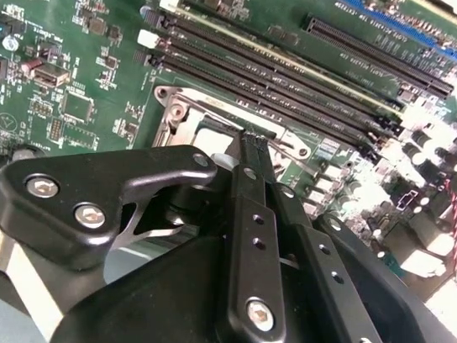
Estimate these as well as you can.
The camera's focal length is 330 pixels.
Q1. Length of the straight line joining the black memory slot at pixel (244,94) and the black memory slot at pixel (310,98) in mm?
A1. 39 mm

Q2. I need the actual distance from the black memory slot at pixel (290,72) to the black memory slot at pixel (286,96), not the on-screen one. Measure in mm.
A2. 14 mm

